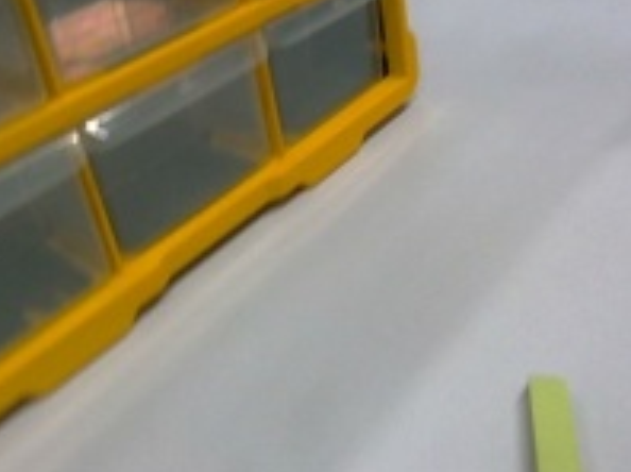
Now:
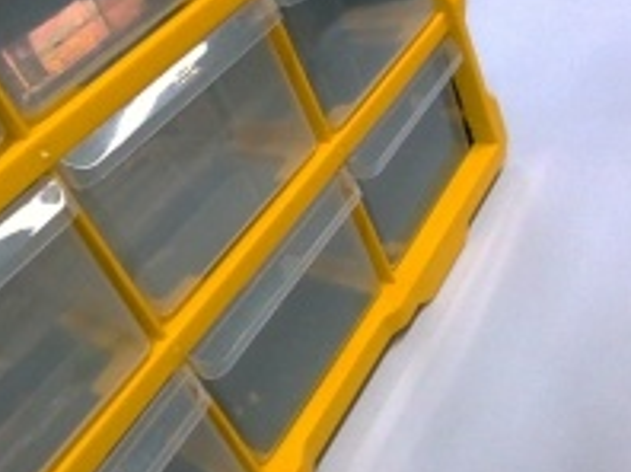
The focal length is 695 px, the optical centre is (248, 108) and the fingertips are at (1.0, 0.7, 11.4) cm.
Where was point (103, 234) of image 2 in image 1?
out of view
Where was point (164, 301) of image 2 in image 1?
[66, 68]
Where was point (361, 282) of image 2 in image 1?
[252, 152]
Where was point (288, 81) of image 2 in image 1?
out of view
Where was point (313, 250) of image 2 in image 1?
[214, 82]
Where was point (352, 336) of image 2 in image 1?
[233, 189]
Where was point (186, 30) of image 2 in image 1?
out of view
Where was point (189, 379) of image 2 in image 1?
[73, 143]
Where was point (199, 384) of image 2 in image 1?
[80, 149]
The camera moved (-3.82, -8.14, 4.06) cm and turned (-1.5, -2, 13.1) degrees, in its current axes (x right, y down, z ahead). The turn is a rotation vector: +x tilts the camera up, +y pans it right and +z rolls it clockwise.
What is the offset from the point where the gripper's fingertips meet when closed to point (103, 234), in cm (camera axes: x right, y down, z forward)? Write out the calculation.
Match in image 1: out of view, so can't triangulate
Estimated depth ≈ 24.5 cm
Right of the camera = (x − centre x) × depth / focal length = (103 − 248) × 24.5 / 695 = -5.1 cm
Down from the camera = (y − centre y) × depth / focal length = (234 − 108) × 24.5 / 695 = 4.4 cm
From the fingertips = (right, down, depth) − fingertips = (-5.1, 4.4, 24.5) − (1.0, 0.7, 11.4) = (-6.1, 3.7, 13.1) cm
Between the fingers? no
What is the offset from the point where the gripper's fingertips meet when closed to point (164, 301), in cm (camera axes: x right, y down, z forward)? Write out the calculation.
Match in image 1: (66, 68)
Lens distortion: small
Corrected for the turn = (66, 68) rotated by (1.5, 2, -13.1) degrees = (85, 90)
Disparity in y = 90 − 301 = -211 px
Pixels from centre = 90 − 108 = -18 px
Depth = (focal length × move down − pixels from centre × move ahead) / disparity = (695 × (-8.14) − (-18) × 4.06) / (-211) = (-5657.3 − (-73.08)) / (-211) = -5584.22 / (-211) = 26.5 cm
Right of the camera = (x − centre x) × depth / focal length = (164 − 248) × 26.5 / 695 = -3.2 cm
Down from the camera = (y − centre y) × depth / focal length = (301 − 108) × 26.5 / 695 = 7.4 cm
From the fingertips = (right, down, depth) − fingertips = (-3.2, 7.4, 26.5) − (1.0, 0.7, 11.4) = (-4.2, 6.7, 15.1) cm
Between the fingers? no
